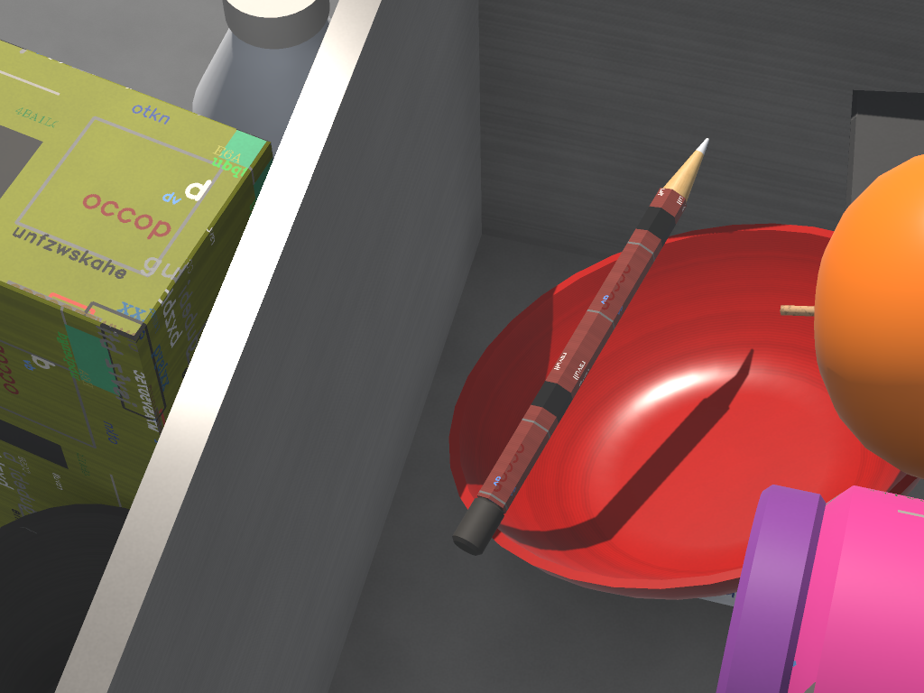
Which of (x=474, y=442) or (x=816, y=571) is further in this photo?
(x=474, y=442)

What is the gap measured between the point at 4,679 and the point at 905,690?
0.310 metres

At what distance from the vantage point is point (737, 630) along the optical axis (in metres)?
0.459

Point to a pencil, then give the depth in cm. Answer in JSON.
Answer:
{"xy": [576, 360], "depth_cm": 58.3}

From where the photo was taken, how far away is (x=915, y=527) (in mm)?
471

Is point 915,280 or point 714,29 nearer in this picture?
point 915,280

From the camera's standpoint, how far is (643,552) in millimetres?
593

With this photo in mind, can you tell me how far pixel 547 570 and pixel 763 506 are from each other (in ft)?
0.298

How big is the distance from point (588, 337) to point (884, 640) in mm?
158

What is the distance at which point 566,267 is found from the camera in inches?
30.11

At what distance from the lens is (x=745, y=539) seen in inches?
23.06

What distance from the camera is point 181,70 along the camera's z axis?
1.239 m

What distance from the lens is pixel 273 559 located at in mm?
563

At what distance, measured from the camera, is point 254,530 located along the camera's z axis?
1.756ft

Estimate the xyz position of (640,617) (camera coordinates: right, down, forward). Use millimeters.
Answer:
(57, 87, 688)

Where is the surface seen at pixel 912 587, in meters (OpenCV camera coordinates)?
(0.095, 0.051, 0.457)

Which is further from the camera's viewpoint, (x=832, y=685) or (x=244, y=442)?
(x=244, y=442)

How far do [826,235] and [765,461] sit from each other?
70mm
